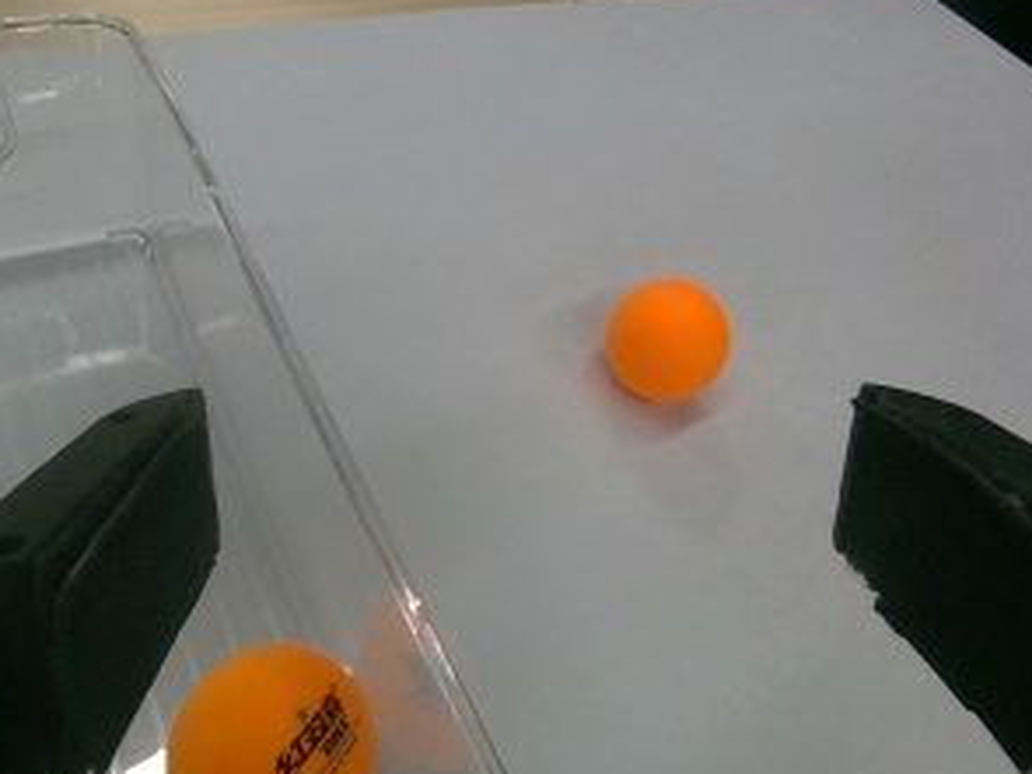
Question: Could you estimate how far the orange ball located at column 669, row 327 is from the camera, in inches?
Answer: 9.3 in

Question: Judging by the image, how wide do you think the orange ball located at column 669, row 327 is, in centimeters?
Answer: 3.8 cm

